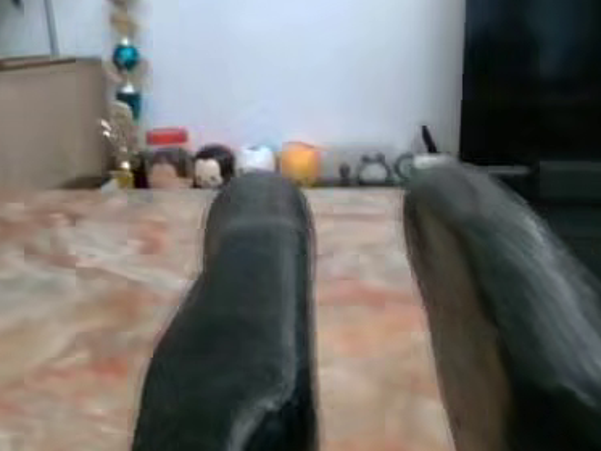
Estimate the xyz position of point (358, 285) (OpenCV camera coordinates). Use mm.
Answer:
(50, 53, 577)

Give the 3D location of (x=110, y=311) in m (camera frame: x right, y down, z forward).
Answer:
(-0.161, 0.072, 0.536)

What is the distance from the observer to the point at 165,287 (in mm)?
581

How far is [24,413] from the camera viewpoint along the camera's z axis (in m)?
0.393

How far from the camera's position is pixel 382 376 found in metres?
0.428

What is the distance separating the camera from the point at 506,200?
8.6 centimetres

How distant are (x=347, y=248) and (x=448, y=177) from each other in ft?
1.898

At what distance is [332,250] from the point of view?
2.202ft

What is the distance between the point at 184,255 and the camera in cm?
66.4

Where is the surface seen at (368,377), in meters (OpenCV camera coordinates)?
(0.043, 0.100, 0.426)

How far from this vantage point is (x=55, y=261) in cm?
65.6

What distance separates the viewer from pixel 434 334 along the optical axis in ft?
0.320

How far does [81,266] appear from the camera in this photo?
642mm
